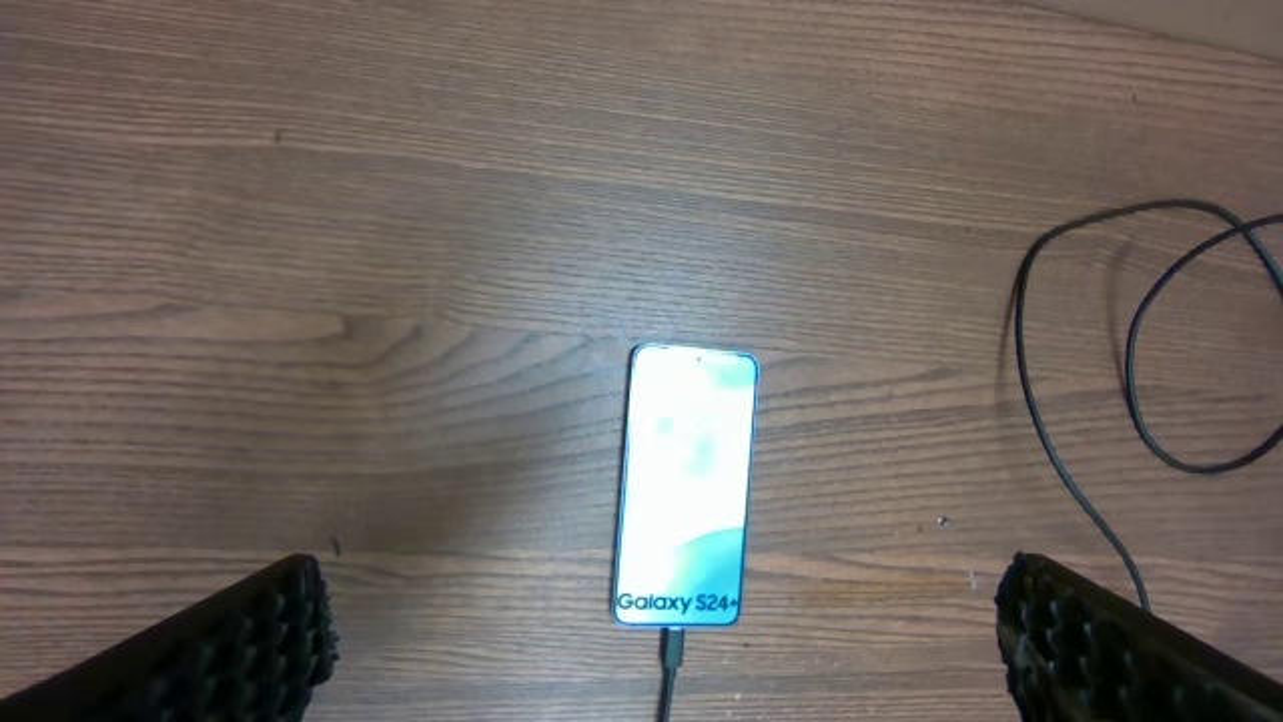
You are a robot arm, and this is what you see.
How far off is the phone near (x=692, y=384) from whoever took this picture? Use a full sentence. In this image, the depth of the phone near (x=692, y=384) is roughly 374 millimetres.
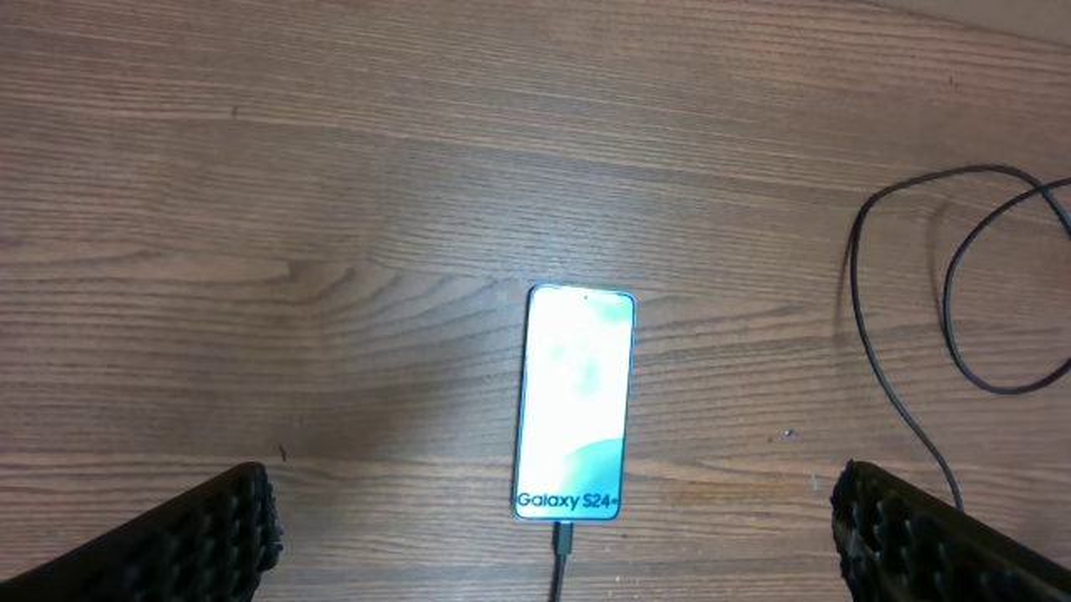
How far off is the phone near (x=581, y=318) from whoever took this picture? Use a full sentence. In this image, the depth of the phone near (x=581, y=318) is roughly 374 millimetres.
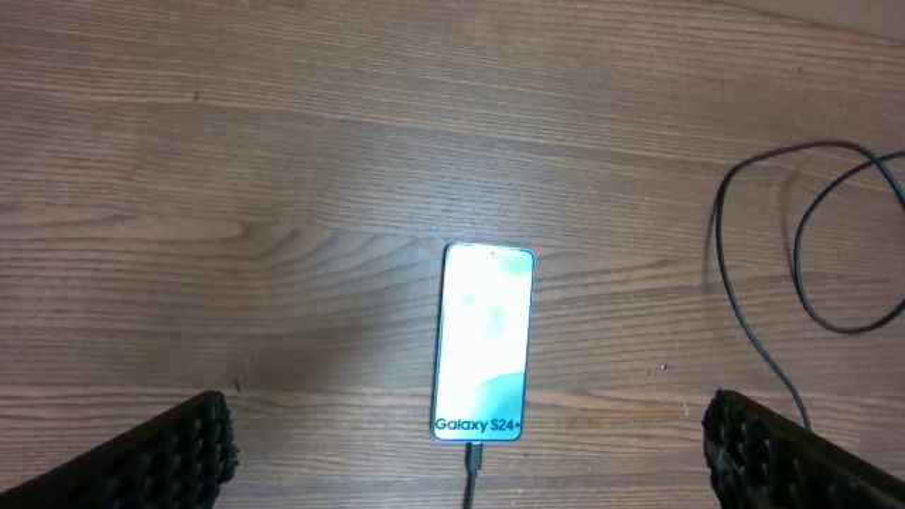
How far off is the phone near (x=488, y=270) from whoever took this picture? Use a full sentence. In this image, the depth of the phone near (x=488, y=270) is roughly 374 millimetres.
